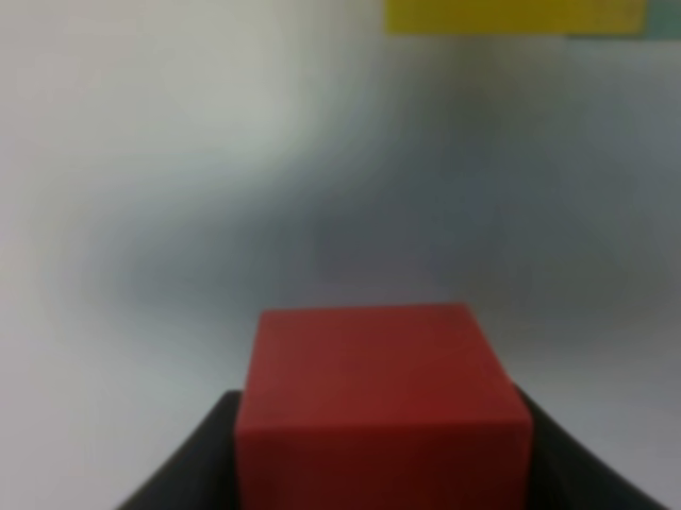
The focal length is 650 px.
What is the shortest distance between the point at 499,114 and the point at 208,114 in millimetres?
66

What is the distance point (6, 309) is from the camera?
0.163m

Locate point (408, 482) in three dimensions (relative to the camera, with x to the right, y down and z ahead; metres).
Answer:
(0.010, 0.034, 0.096)

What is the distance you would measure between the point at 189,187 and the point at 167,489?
76 mm

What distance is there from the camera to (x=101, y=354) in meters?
0.166

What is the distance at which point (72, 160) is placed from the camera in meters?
0.151

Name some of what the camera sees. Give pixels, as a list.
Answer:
- yellow cube (516,16)

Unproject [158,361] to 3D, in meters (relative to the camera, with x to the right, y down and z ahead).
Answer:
(-0.047, 0.027, 0.167)

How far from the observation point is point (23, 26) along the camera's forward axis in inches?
5.63

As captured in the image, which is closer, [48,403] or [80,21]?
[80,21]

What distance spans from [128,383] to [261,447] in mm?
87

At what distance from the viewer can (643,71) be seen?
5.64 inches

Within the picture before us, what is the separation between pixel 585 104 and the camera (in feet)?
0.477

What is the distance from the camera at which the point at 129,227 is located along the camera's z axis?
6.14 inches

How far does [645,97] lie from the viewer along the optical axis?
145 mm

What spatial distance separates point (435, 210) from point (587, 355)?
0.177 feet
